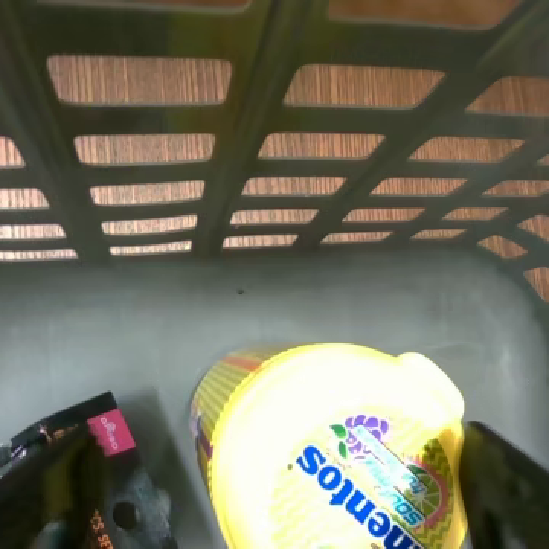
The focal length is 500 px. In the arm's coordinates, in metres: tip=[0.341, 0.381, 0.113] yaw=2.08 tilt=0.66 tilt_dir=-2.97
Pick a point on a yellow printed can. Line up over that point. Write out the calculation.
Yellow printed can: at (330, 432)
Going straight down, the gripper lands at: (274, 447)
Offset right in the picture ≈ 0.011 m
Offset up in the picture ≈ 0.003 m
Picture right, in the arm's axes = (cos(yaw), sin(yaw)) = (cos(2.08), sin(2.08)) = (-0.487, 0.873)
Picture up, in the arm's axes = (-sin(yaw), cos(yaw)) = (-0.873, -0.487)
Move = offset right · picture right + offset up · picture up = 0.011 · (-0.487, 0.873) + 0.003 · (-0.873, -0.487) = (-0.008, 0.008) m
Target = tip + move = (0.341, 0.381) + (-0.008, 0.008) = (0.333, 0.389) m
Distance to move = √((-0.008)² + 0.008²) = 0.011 m
Already lined up (within 0.02 m)? 0.011 < 0.02, so yes
